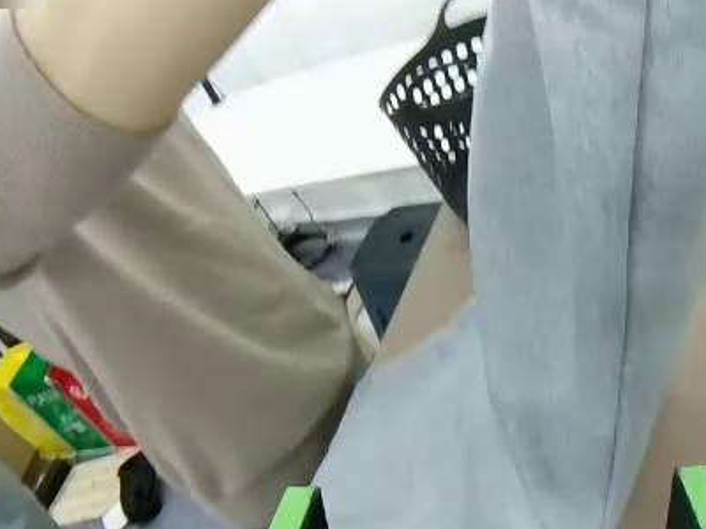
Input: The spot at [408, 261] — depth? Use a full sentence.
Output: The spot at [408, 261] lies at roughly 1.35 m from the camera.
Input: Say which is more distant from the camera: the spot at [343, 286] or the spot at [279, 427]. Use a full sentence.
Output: Between the spot at [343, 286] and the spot at [279, 427], the greater distance from the camera belongs to the spot at [343, 286].
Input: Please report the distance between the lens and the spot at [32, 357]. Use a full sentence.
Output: From where the picture was taken, the spot at [32, 357] is about 2.20 m away.
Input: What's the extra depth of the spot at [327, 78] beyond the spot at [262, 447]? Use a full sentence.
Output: The additional distance from the camera to the spot at [327, 78], beyond the spot at [262, 447], is 0.89 m.
